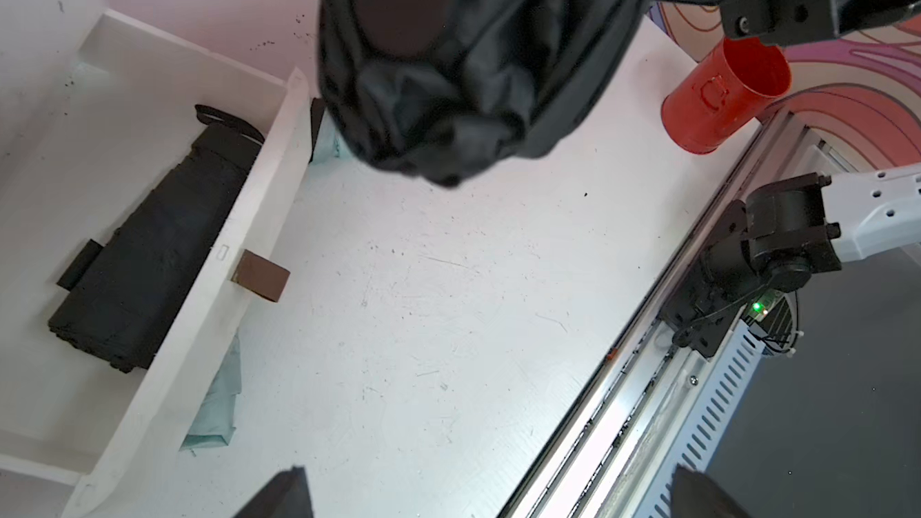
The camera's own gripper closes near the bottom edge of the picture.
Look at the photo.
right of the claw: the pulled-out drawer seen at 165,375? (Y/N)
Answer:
N.
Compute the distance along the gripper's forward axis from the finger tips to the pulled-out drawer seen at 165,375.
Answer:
12.2 centimeters.
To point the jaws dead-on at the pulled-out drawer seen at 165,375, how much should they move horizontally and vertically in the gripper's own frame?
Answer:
Left 16.8 centimeters / down 8.2 centimeters.
